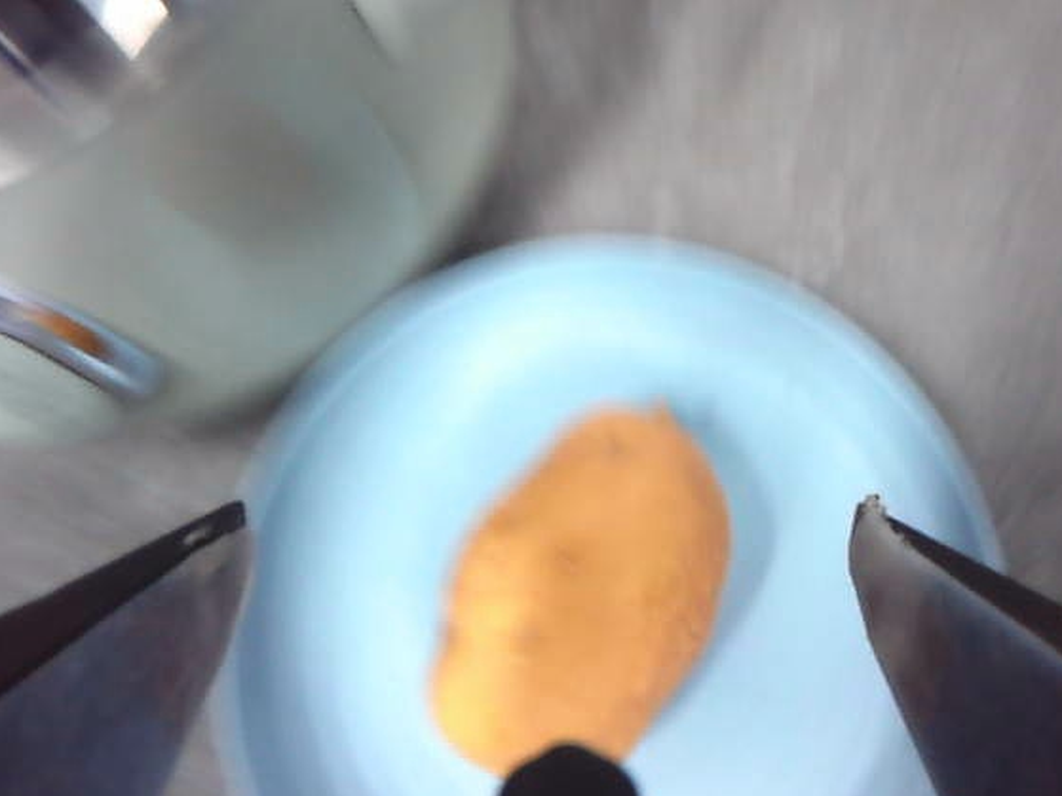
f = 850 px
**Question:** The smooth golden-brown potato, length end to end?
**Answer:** Roughly 8.8 cm.

